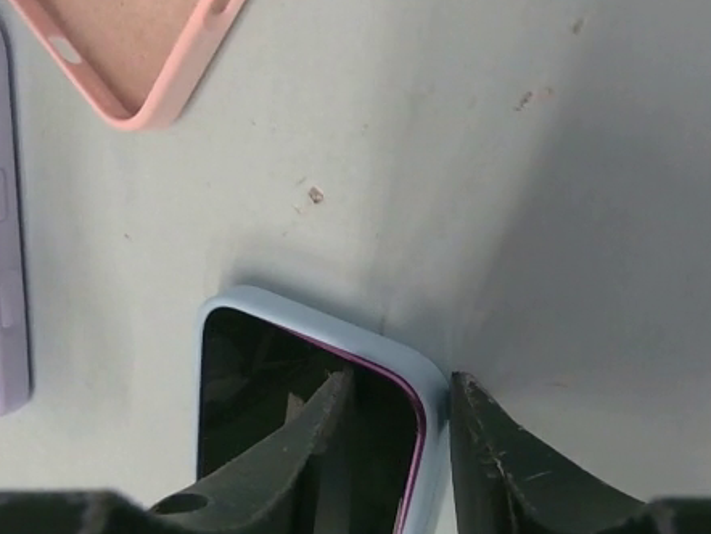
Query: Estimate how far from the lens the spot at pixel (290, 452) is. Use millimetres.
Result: Roughly 94 mm.
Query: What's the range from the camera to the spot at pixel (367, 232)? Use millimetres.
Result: Roughly 154 mm.
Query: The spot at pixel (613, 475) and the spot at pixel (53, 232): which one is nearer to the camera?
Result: The spot at pixel (613, 475).
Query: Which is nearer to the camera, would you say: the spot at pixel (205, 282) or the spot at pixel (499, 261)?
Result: The spot at pixel (499, 261).
